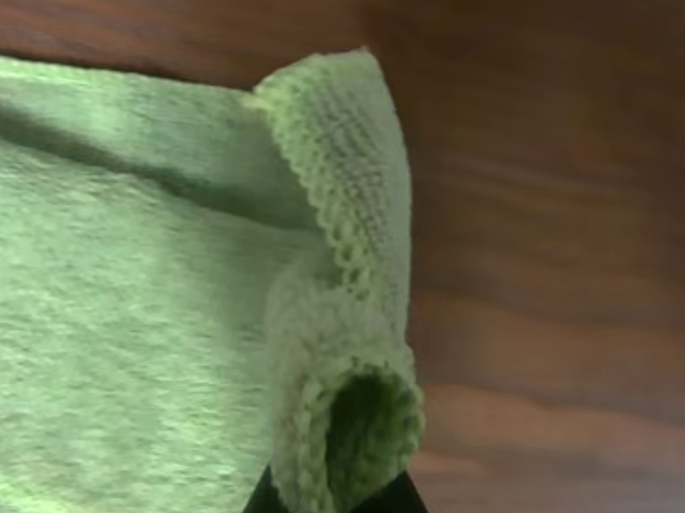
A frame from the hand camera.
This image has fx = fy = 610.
Need depth of the spot at pixel [615, 187] from the camera. In metres, please. A rough figure will do. Number only.
0.18
I'd like the distance from the camera to the spot at pixel [168, 441]. In metres, please. A rough figure will do. Number only.
0.14
Next: the spot at pixel [256, 407] or the spot at pixel [488, 469], which is closer to the camera?
spot at pixel [256, 407]
